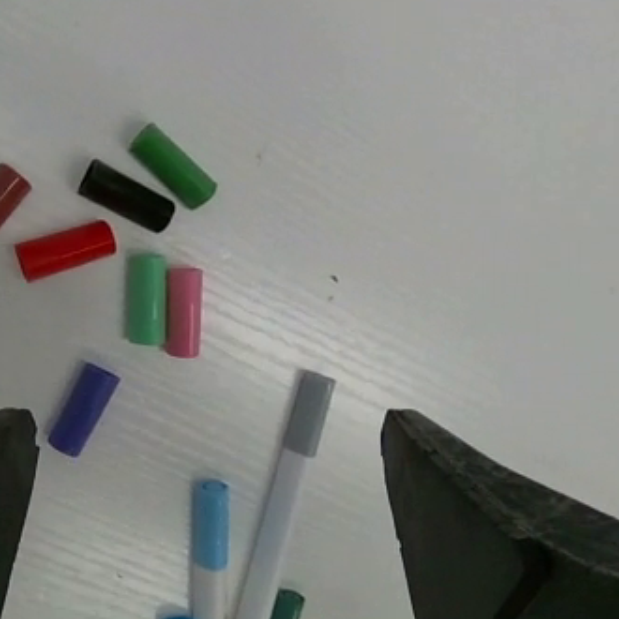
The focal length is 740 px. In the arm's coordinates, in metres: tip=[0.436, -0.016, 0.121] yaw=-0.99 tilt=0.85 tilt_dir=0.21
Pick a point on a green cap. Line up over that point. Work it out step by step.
Green cap: pixel (287, 612)
Going straight down, the gripper lands at: (99, 357)
Gap right in the image ≈ 0.069 m
Gap up in the image ≈ -0.104 m
Image right, in the arm's axes = (cos(yaw), sin(yaw)) = (cos(-0.99), sin(-0.99)) = (0.549, -0.836)
Image up, in the arm's axes = (-sin(yaw), cos(yaw)) = (0.836, 0.549)
Move = gap right · image right + gap up · image up = 0.069 · (0.549, -0.836) + (-0.104) · (0.836, 0.549) = (-0.049, -0.115) m
New position = tip + move = (0.436, -0.016) + (-0.049, -0.115) = (0.387, -0.131) m
Distance to move = √((-0.049)² + (-0.115)²) = 0.125 m
Lined up to begin with (within 0.02 m)? 0.125 ≥ 0.02, so no
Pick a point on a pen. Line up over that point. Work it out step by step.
Pen: pixel (312, 402)
Going straight down, the gripper lands at: (99, 357)
Gap right in the image ≈ 0.079 m
Gap up in the image ≈ -0.022 m
Image right, in the arm's axes = (cos(yaw), sin(yaw)) = (cos(-0.99), sin(-0.99)) = (0.549, -0.836)
Image up, in the arm's axes = (-sin(yaw), cos(yaw)) = (0.836, 0.549)
Move = gap right · image right + gap up · image up = 0.079 · (0.549, -0.836) + (-0.022) · (0.836, 0.549) = (0.025, -0.078) m
New position = tip + move = (0.436, -0.016) + (0.025, -0.078) = (0.461, -0.094) m
Distance to move = √(0.025² + (-0.078)²) = 0.082 m
Lined up to begin with (within 0.02 m)? 0.082 ≥ 0.02, so no
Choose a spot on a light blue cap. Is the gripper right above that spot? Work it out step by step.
Light blue cap: pixel (212, 511)
Going straight down, the gripper lands at: (99, 357)
Gap right in the image ≈ 0.039 m
Gap up in the image ≈ -0.058 m
Image right, in the arm's axes = (cos(yaw), sin(yaw)) = (cos(-0.99), sin(-0.99)) = (0.549, -0.836)
Image up, in the arm's axes = (-sin(yaw), cos(yaw)) = (0.836, 0.549)
Move = gap right · image right + gap up · image up = 0.039 · (0.549, -0.836) + (-0.058) · (0.836, 0.549) = (-0.027, -0.064) m
New position = tip + move = (0.436, -0.016) + (-0.027, -0.064) = (0.409, -0.080) m
Distance to move = √((-0.027)² + (-0.064)²) = 0.069 m
Lined up (within 0.02 m)? 0.069 ≥ 0.02, so no
